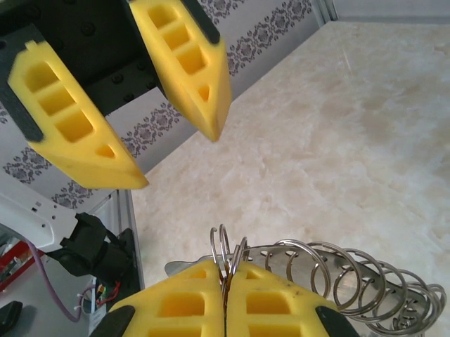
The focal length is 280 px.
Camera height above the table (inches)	13
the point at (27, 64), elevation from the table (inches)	13
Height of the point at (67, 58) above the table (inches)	13
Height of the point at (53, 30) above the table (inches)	13
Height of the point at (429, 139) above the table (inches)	0
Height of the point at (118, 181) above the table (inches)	11
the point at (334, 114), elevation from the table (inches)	0
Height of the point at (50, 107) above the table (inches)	13
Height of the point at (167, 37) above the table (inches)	12
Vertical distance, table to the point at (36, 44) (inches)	13
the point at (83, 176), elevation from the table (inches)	12
